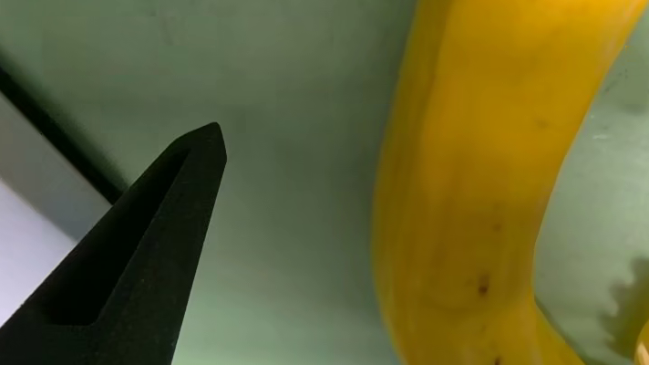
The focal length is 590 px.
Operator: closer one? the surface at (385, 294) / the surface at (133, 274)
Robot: The surface at (133, 274) is in front.
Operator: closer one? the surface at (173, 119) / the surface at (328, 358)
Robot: The surface at (173, 119) is in front.
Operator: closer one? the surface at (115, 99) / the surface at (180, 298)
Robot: The surface at (180, 298) is in front.
